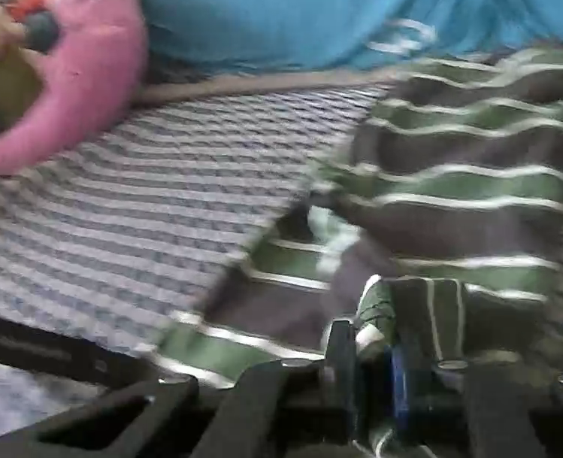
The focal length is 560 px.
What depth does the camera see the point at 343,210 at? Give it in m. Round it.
It's 0.36 meters away.
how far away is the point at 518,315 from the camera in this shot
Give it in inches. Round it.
The point at 518,315 sits about 10 inches away.
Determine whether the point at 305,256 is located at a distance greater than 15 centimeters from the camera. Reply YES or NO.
YES
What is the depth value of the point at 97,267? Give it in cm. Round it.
Looks like 43 centimeters.
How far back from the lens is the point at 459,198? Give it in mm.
It's roughly 333 millimeters from the lens.
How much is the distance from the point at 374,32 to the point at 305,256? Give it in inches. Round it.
The distance is about 12 inches.
